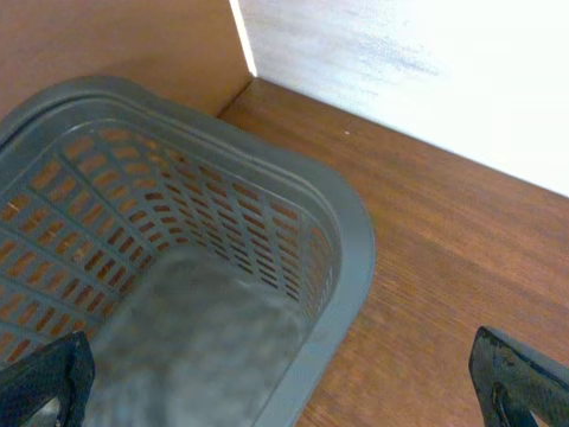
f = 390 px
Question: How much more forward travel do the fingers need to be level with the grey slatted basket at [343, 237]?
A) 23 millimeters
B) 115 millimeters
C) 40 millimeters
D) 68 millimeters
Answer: B) 115 millimeters

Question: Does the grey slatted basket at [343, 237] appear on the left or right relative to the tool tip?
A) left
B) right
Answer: B) right

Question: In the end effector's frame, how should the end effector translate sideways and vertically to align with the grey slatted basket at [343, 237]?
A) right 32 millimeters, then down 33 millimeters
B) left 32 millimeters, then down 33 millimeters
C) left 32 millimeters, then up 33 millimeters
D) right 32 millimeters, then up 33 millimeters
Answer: A) right 32 millimeters, then down 33 millimeters

